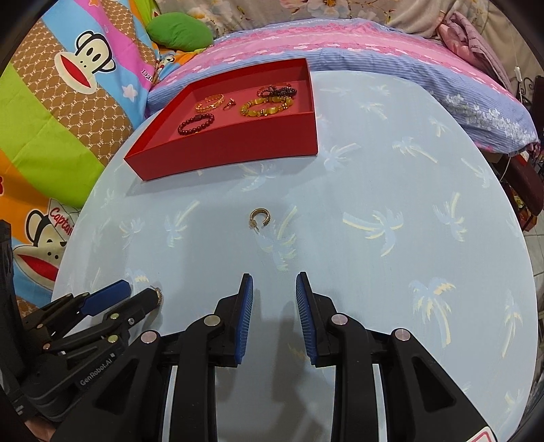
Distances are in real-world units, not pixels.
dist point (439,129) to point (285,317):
0.299 m.
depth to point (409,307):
0.117 m.
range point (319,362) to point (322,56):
0.520 m.
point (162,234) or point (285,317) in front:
Point (285,317).
